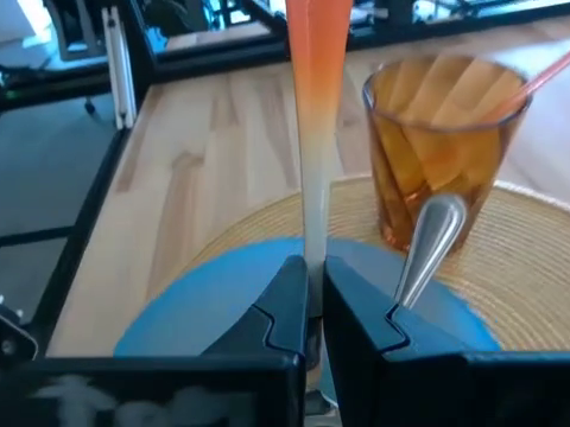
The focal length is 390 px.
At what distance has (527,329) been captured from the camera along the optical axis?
0.22 meters

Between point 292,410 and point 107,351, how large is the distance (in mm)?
256

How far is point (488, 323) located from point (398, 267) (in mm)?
84

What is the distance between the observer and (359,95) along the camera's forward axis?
442 millimetres

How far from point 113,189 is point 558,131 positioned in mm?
423

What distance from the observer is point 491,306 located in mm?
237

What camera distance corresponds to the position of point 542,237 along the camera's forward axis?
0.27m

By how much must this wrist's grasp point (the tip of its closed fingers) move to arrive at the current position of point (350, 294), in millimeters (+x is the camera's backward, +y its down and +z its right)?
(28, -1, 3)

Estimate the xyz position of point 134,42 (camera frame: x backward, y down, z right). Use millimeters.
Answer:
(-494, -221, -193)

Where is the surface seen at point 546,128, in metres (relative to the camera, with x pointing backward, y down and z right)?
(-0.355, -0.079, 0.243)

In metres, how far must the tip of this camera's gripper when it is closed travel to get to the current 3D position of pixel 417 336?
0.05

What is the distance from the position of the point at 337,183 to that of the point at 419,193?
0.380ft

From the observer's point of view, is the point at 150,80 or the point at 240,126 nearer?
the point at 240,126

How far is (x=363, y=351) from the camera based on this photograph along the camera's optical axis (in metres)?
0.07

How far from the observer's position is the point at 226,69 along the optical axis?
0.53 meters

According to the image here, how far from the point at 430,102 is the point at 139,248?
241 millimetres

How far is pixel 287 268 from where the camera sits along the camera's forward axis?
96 mm

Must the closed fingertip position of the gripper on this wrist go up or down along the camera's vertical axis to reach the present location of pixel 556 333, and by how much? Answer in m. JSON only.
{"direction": "down", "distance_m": 0.051}

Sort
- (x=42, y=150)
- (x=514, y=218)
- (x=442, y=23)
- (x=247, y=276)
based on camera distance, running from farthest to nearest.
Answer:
(x=42, y=150)
(x=442, y=23)
(x=514, y=218)
(x=247, y=276)

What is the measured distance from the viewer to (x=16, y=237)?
5.080ft

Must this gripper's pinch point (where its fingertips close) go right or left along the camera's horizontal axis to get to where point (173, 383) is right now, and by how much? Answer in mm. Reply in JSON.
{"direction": "left", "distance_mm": 20}

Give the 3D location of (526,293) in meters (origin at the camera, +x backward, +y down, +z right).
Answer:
(-0.239, 0.050, 0.151)

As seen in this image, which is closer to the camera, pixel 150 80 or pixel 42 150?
pixel 150 80

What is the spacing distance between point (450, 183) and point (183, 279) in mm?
155

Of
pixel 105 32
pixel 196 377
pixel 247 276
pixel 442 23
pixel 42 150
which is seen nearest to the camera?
pixel 196 377

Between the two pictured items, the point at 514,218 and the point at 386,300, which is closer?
the point at 386,300

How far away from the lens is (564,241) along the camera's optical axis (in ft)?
0.86
